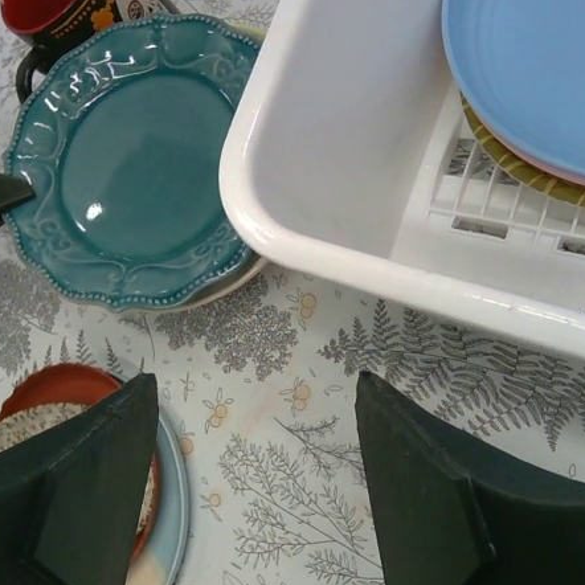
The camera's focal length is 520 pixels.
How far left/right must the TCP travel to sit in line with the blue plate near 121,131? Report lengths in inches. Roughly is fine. Just about 4 inches to the left.
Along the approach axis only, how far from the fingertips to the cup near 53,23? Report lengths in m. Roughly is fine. Estimated 0.30 meters.
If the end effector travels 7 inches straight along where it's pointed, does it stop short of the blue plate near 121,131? Yes
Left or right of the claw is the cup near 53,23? Hmm, left.
